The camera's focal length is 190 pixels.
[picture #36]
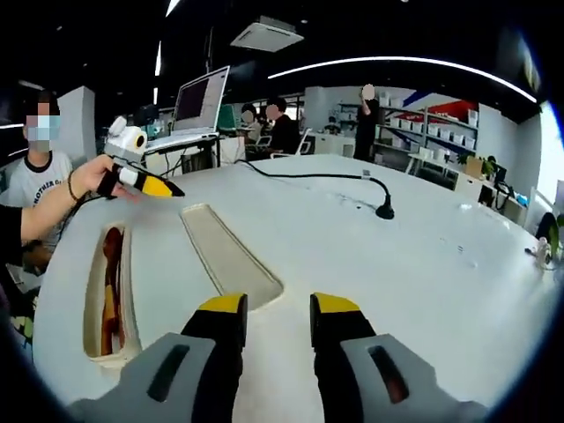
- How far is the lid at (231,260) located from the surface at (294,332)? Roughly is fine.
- 4 in
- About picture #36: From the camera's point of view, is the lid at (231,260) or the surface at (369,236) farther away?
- the surface at (369,236)
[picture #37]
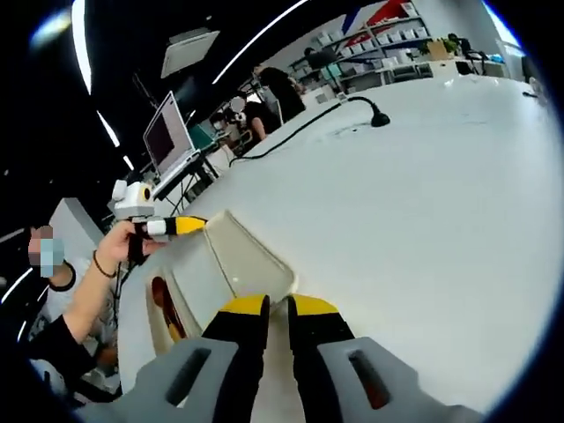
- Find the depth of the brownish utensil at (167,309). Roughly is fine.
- 7 in
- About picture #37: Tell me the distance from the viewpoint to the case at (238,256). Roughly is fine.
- 8 in
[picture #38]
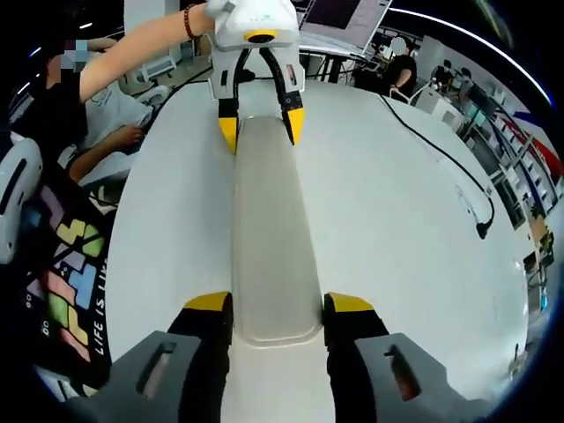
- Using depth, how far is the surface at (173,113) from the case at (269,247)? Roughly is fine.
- 13 in
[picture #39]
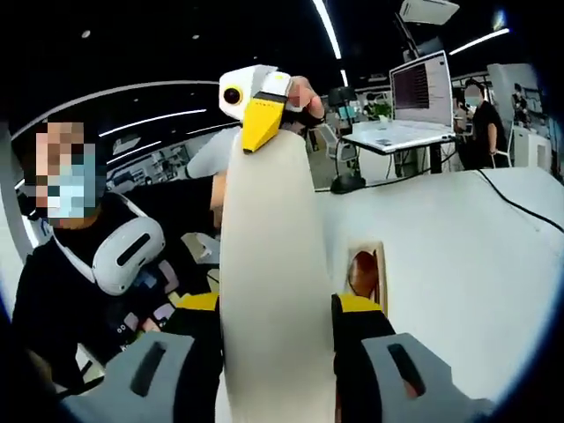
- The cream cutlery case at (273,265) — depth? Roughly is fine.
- 4 in
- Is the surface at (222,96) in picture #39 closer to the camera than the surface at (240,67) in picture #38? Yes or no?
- no
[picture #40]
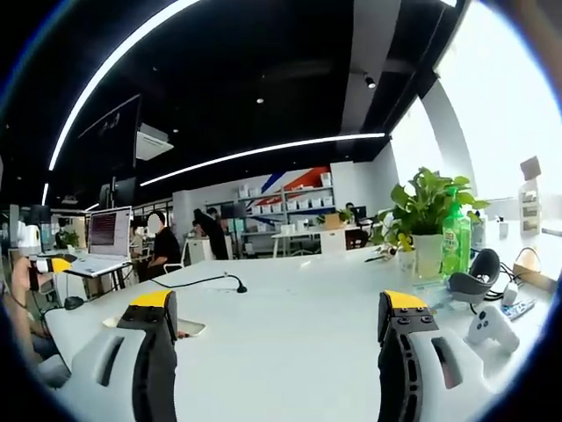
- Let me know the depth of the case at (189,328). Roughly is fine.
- 13 in
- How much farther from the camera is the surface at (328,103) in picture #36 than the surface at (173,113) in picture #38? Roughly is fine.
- 178 in
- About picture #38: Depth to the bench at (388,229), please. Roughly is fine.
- 7 in
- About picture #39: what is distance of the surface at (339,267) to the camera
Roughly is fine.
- 10 in
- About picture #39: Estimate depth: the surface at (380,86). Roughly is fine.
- 151 in
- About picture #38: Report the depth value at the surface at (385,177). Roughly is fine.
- 9 in
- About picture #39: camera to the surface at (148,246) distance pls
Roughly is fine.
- 10 in
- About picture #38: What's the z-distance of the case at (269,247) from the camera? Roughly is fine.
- 5 in
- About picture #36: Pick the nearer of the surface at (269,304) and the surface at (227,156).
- the surface at (269,304)
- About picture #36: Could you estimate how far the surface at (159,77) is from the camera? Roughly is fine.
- 121 in
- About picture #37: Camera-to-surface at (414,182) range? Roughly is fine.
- 5 in
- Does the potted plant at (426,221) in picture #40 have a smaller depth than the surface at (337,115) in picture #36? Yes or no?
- yes
